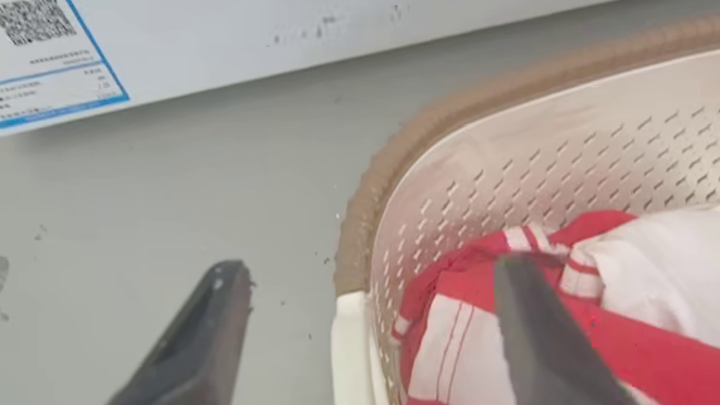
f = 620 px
Is the surface at (645, 125) further back in the scene than the surface at (701, 199)?
No.
Kindly provide the distance between the surface at (690, 208) and the surface at (701, 199). Measure in centimeters.
0.8 cm.
the depth at the surface at (690, 208) in centimeters?
30.9 cm.
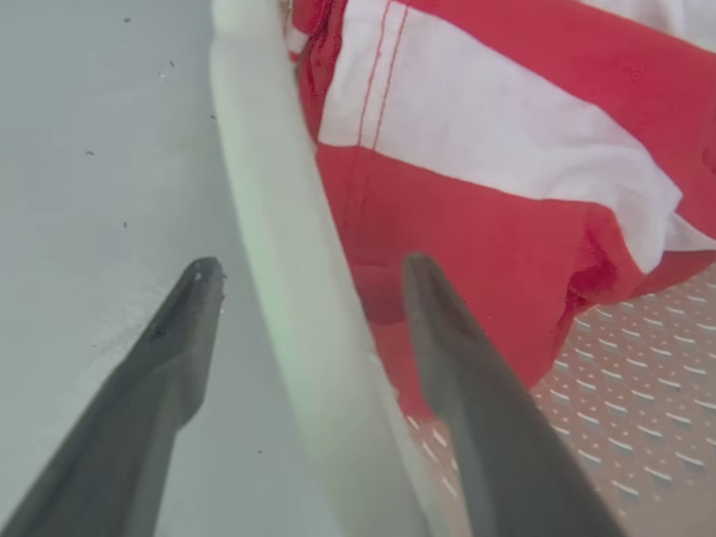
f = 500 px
Is the surface at (627, 403) further back in the scene than the surface at (665, 1)?
Yes.
Kindly provide the distance between the surface at (193, 48) and the surface at (553, 297). Measure in centimeters.
19.1 cm.
the depth at the surface at (553, 297) in centimeters?
20.1 cm.
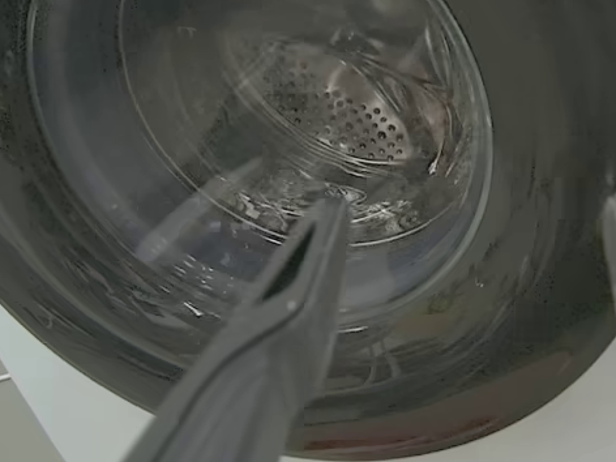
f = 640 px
Is the surface at (213, 260) further back in the scene than the surface at (402, 153)?
Yes.
Kindly provide the distance between the surface at (111, 219) and the surface at (187, 269). Measure in centimeters.
6.2 cm.
the depth at the surface at (37, 191) in centimeters?
47.8 cm.
